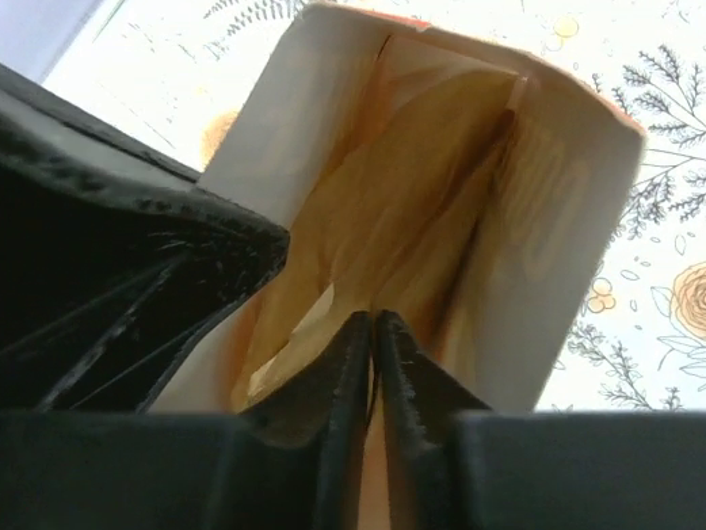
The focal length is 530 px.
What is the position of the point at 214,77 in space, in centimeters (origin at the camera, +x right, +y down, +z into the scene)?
(-8.7, -11.8, 33.7)

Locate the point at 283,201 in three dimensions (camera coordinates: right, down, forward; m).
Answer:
(-0.016, -0.014, 0.121)

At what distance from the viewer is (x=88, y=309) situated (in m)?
0.079

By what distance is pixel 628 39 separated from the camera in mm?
262

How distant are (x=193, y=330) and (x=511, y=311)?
2.68 inches

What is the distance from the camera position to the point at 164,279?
0.091m

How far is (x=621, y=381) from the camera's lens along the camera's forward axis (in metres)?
0.257

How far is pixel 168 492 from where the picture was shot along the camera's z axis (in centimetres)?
3.1

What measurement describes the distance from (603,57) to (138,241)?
0.875ft

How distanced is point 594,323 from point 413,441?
228mm

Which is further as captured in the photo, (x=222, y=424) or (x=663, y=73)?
(x=663, y=73)

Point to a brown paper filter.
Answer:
[401, 183]

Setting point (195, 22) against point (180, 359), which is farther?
point (195, 22)

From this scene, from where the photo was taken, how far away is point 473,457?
0.036 meters

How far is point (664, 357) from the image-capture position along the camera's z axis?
0.824ft

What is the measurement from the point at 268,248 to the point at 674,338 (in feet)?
0.738

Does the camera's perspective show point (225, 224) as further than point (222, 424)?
Yes

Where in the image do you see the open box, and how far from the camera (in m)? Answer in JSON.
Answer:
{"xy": [577, 237], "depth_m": 0.096}

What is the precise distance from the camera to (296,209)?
13.0 cm
